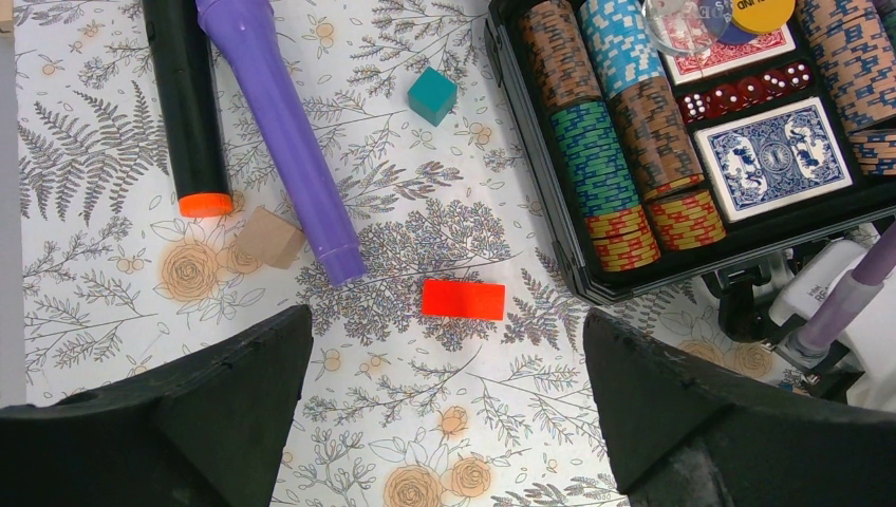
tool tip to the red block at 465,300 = 6.2 inches
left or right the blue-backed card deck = right
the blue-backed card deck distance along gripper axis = 6.6 inches
